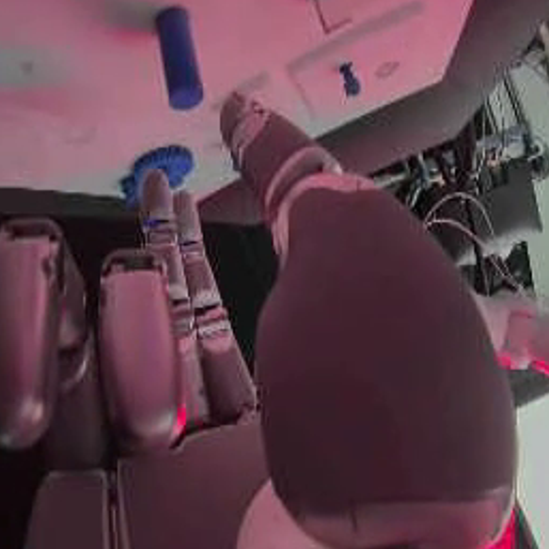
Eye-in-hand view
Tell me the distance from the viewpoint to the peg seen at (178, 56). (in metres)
0.105

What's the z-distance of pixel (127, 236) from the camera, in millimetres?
397

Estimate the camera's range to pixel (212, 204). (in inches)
19.0

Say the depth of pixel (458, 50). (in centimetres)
23.1

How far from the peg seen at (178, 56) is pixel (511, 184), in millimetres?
1703

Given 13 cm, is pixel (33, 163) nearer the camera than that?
no

